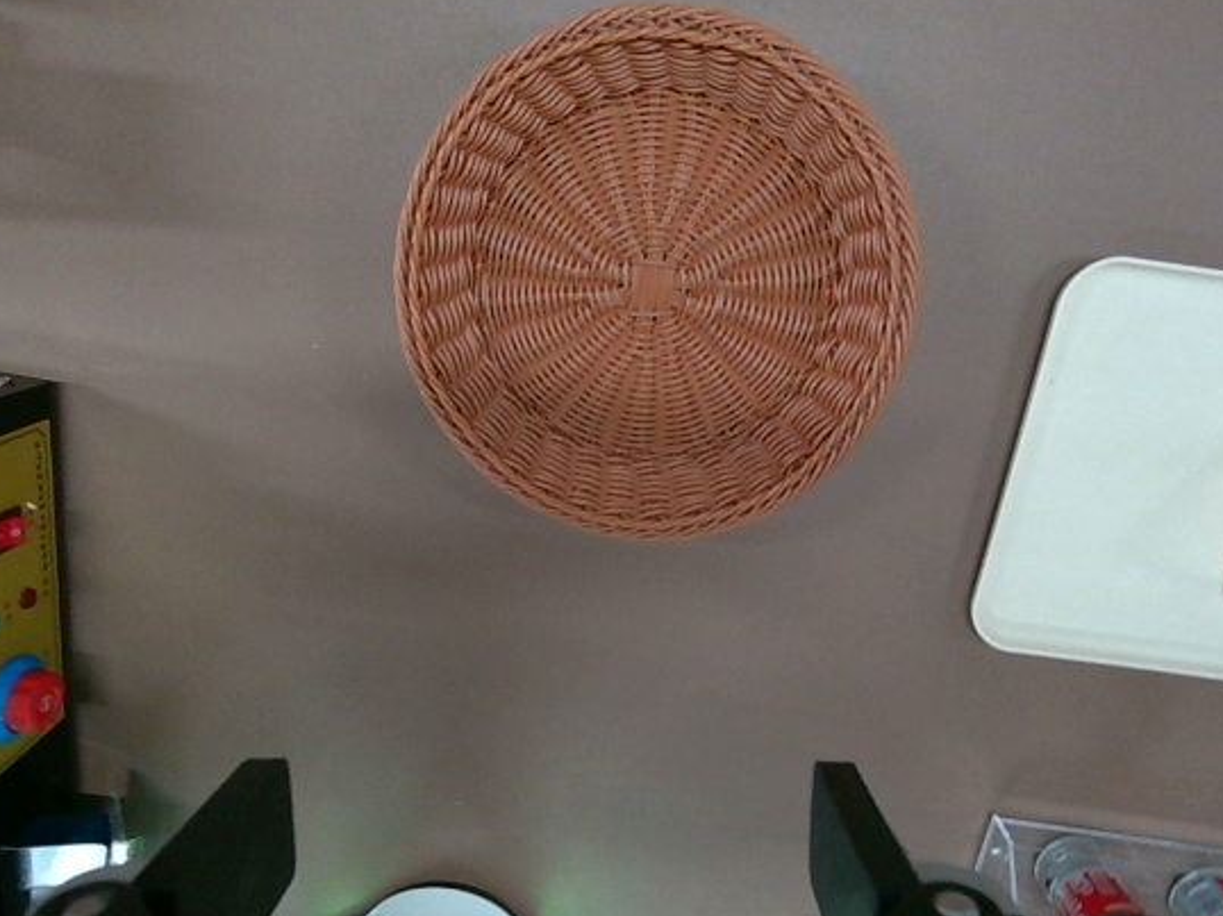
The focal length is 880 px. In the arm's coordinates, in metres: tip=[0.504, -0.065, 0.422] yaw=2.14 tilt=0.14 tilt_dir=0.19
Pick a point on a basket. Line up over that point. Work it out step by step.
Basket: pixel (655, 242)
Spot straight below the gripper: (633, 387)
Gap right in the picture: about 0.014 m
Gap up in the picture: about 0.087 m
Picture right, in the arm's axes = (cos(yaw), sin(yaw)) = (cos(2.14), sin(2.14)) = (-0.539, 0.842)
Picture up, in the arm's axes = (-sin(yaw), cos(yaw)) = (-0.842, -0.539)
Move = gap right * picture right + gap up * picture up = 0.014 * (-0.539, 0.842) + 0.087 * (-0.842, -0.539) = (-0.081, -0.035) m
New position = tip + move = (0.504, -0.065) + (-0.081, -0.035) = (0.423, -0.100) m
Length of the move = sqrt((-0.081)^2 + (-0.035)^2) = 0.088 m
Lined up before the move (within 0.02 m)? 0.088 >= 0.02, so no
